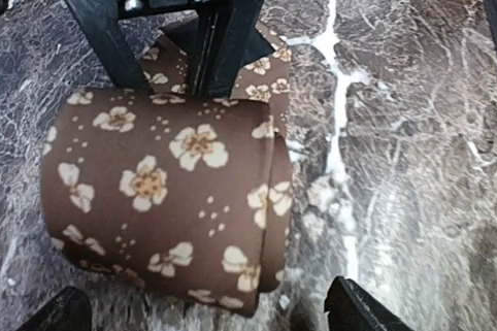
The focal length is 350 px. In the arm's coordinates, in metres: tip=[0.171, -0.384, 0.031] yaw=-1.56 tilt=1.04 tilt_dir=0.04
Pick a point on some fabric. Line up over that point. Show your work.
Fabric: pixel (165, 187)
Spot straight below the gripper: (210, 304)
Offset right in the image ≈ -0.007 m
Offset up in the image ≈ 0.022 m
Image right, in the arm's axes = (cos(yaw), sin(yaw)) = (cos(-1.56), sin(-1.56)) = (0.011, -1.000)
Image up, in the arm's axes = (-sin(yaw), cos(yaw)) = (1.000, 0.011)
Move = offset right × image right + offset up × image up = -0.007 × (0.011, -1.000) + 0.022 × (1.000, 0.011) = (0.022, 0.007) m
Target = tip + move = (0.171, -0.384) + (0.022, 0.007) = (0.193, -0.377) m
Distance to move = √(0.022² + 0.007²) = 0.023 m
Lined up before moving (within 0.02 m)? 0.023 ≥ 0.02, so no
